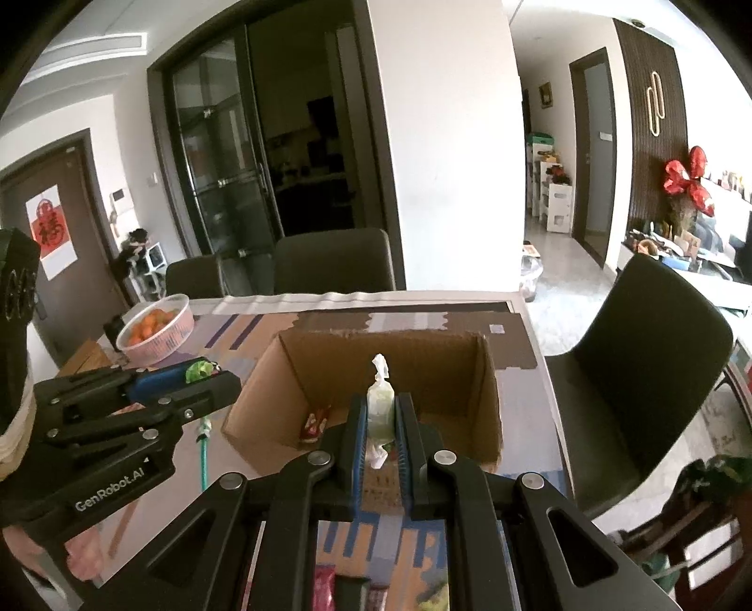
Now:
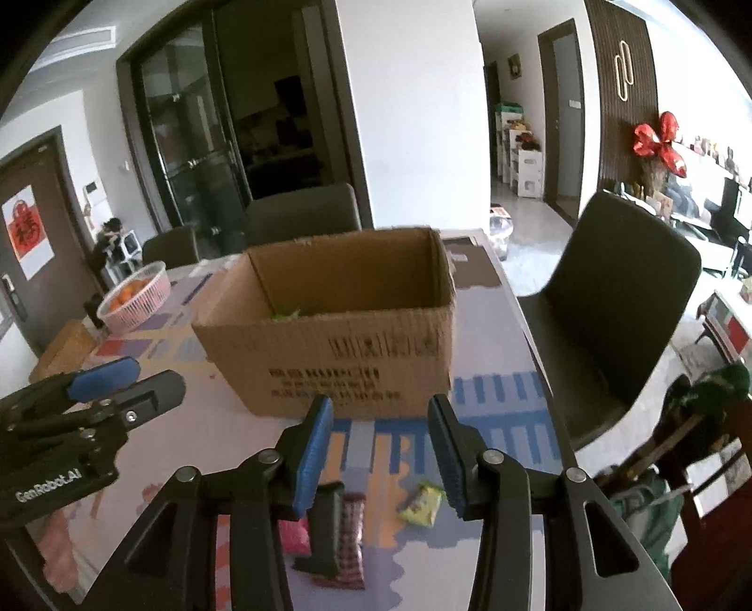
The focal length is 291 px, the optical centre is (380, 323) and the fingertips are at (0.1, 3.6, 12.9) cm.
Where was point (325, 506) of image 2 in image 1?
[353, 594]
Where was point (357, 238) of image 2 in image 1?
[399, 336]
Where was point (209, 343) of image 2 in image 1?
[241, 449]
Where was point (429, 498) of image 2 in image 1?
[446, 592]
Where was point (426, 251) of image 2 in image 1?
[471, 355]
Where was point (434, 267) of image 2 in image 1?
[479, 371]
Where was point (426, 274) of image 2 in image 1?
[469, 374]
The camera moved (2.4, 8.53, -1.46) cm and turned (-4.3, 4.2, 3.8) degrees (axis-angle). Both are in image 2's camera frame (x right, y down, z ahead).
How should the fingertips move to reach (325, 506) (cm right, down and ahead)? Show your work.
In image 1: (353, 594)
Lens distortion: too large to triangulate
Estimated depth ≈ 21.2 cm
Right of the camera ≈ -4.7 cm
Down from the camera ≈ 15.8 cm
Offset = (right, down, depth) − fingertips = (-4.7, 15.8, 21.2) − (0.1, 3.6, 12.9) = (-4.8, 12.2, 8.3) cm
Would the fingertips close on that exact spot? no
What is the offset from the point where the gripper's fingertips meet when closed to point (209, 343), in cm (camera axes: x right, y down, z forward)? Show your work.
In image 1: (241, 449)
Lens distortion: too large to triangulate
Estimated depth ≈ 23.4 cm
Right of the camera ≈ -15.7 cm
Down from the camera ≈ 1.8 cm
Offset = (right, down, depth) − fingertips = (-15.7, 1.8, 23.4) − (0.1, 3.6, 12.9) = (-15.8, -1.8, 10.5) cm
Would the fingertips close on that exact spot? no
